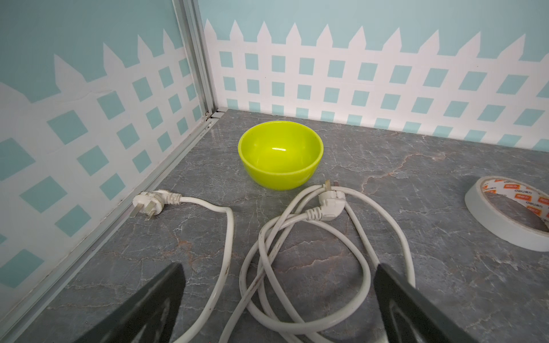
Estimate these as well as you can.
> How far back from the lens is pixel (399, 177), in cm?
28.9 cm
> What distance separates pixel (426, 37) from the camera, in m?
0.317 m
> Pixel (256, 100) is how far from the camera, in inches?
18.1 in
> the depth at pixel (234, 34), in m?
0.385 m
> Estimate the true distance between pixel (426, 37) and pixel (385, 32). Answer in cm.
6.6 cm
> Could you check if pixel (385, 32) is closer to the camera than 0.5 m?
yes
